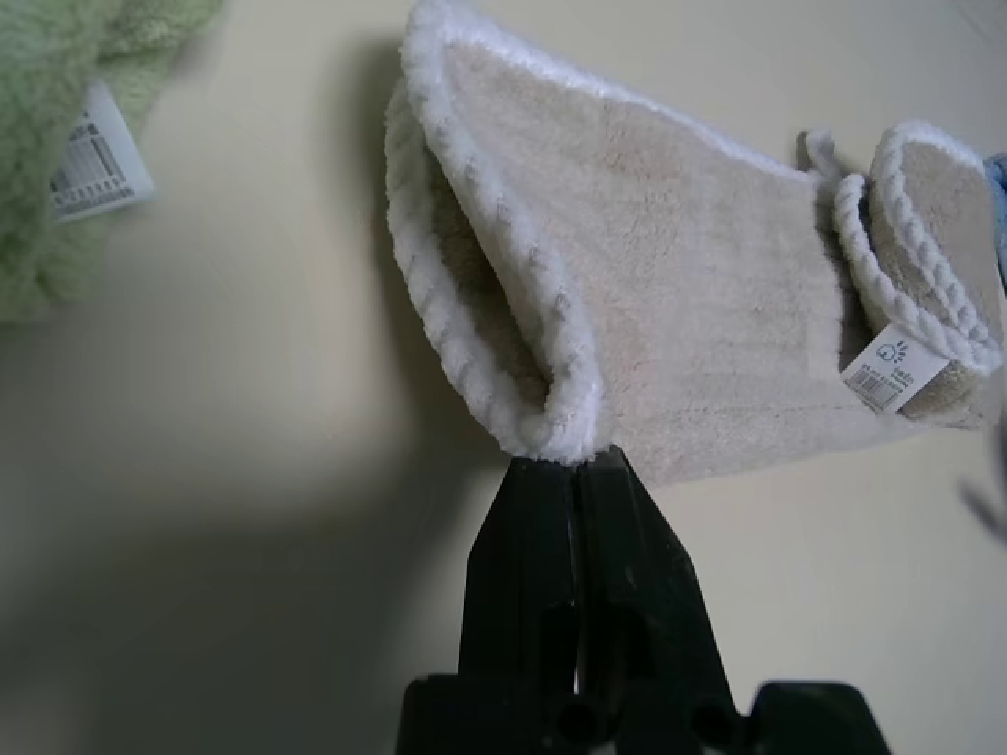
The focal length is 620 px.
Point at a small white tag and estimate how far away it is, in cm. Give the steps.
Position in the image: (892, 370)
Edge pixels: (868, 344), (916, 392)
Apparent span = √((916 − 868)² + (392 − 344)²) = 68 px
True span ≈ 2.7 cm
Distance = focal length × true span ÷ apparent span = 620 × 2.7 ÷ 68 = 24.6 cm
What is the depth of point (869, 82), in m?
0.387
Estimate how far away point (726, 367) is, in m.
0.190
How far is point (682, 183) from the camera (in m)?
0.189
